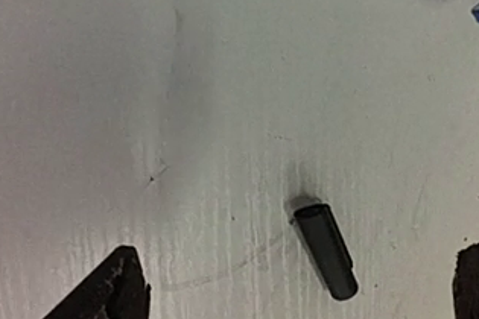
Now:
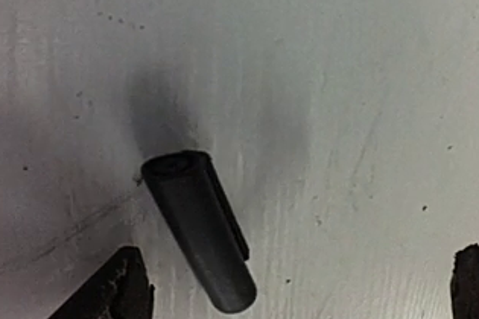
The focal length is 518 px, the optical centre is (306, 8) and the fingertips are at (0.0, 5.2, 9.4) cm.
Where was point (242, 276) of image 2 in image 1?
[350, 278]
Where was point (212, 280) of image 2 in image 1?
[332, 280]
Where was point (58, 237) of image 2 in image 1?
[248, 257]
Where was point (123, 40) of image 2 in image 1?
[282, 147]
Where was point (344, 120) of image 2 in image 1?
[405, 184]
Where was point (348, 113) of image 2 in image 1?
[407, 179]
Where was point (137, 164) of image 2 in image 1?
[291, 213]
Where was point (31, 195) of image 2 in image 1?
[235, 233]
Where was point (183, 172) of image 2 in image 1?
[316, 214]
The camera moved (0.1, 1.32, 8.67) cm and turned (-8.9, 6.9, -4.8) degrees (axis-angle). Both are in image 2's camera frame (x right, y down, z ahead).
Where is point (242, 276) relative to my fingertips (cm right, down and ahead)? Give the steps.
Same point in image 1: (350, 278)
Lens distortion: too large to triangulate
Depth by eye ≈ 10.2 cm
Right of the camera ≈ -1.4 cm
Down from the camera ≈ 5.8 cm
From the fingertips = (right, down, depth) - fingertips = (-1.4, 5.8, 10.2) - (0.0, 5.2, 9.4) = (-1.4, 0.6, 0.8) cm
Between the fingers? yes
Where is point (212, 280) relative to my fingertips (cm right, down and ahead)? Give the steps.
Same point in image 1: (332, 280)
Lens distortion: too large to triangulate
Depth by eye ≈ 9.8 cm
Right of the camera ≈ -2.0 cm
Down from the camera ≈ 5.7 cm
From the fingertips = (right, down, depth) - fingertips = (-2.0, 5.7, 9.8) - (0.0, 5.2, 9.4) = (-2.0, 0.5, 0.4) cm
Between the fingers? maybe
